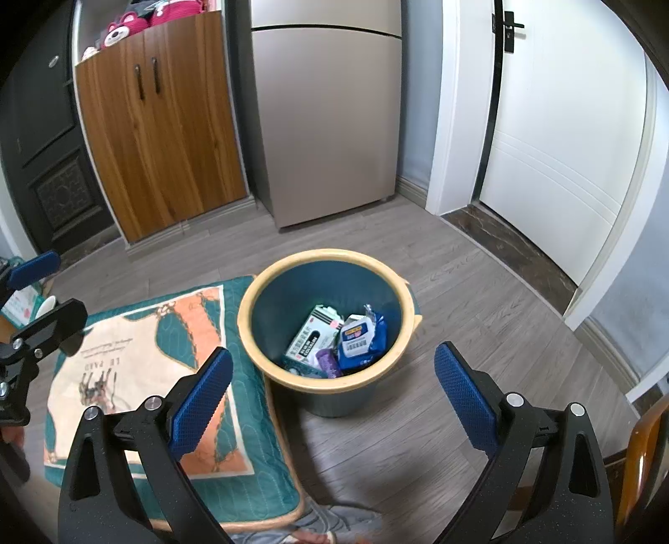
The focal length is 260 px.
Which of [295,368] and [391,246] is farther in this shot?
[391,246]

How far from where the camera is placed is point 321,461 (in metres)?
0.416

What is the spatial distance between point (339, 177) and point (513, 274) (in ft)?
2.429

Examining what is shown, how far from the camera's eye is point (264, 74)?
558 mm

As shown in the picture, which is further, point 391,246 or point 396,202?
point 396,202

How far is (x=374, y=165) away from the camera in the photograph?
3.141ft

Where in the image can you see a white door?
(565, 147)

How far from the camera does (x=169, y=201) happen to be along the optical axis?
0.851m

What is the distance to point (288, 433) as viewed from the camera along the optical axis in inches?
18.08

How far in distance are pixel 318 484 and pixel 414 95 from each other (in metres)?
1.273

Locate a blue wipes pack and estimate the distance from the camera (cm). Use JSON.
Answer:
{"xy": [362, 337], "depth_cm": 45.0}

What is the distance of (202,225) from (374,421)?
99.3 cm

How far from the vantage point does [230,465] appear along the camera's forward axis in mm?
222

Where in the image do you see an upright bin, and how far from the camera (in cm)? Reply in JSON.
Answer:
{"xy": [251, 318], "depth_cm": 37.0}

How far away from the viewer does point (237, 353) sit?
0.339 m

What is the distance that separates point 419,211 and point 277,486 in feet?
3.598

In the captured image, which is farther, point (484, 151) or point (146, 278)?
point (484, 151)

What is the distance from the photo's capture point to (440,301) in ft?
2.320

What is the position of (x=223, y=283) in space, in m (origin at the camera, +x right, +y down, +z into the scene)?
(-0.206, 0.011, 0.443)

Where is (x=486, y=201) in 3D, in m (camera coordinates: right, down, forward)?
(0.773, -0.386, 1.111)

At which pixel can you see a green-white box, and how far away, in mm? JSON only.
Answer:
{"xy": [312, 335], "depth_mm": 520}

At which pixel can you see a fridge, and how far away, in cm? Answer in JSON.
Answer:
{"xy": [326, 121], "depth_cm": 75.1}
